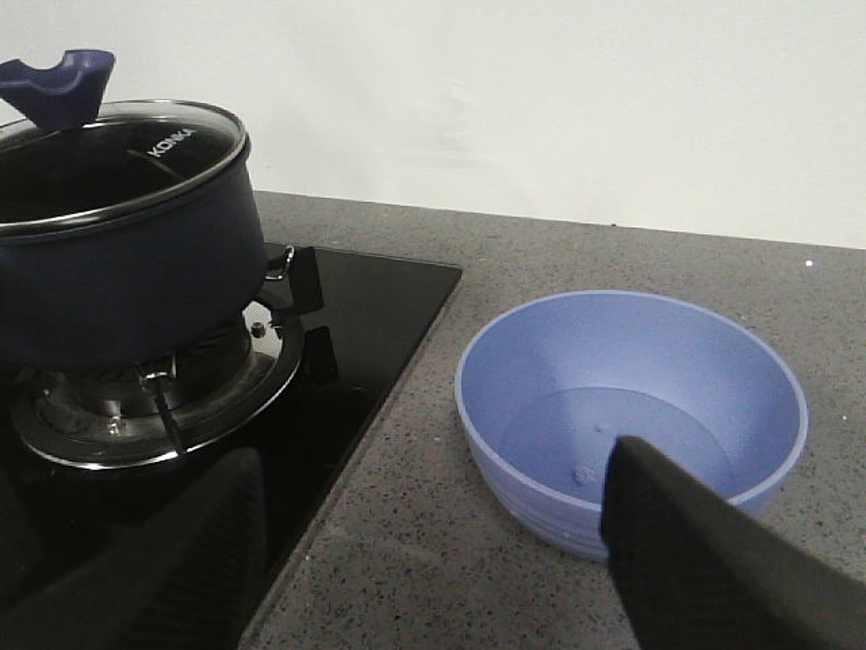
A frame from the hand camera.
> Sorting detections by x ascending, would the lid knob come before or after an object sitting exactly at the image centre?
before
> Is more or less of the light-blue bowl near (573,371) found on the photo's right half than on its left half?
more
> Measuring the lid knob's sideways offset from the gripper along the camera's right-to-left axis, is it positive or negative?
positive
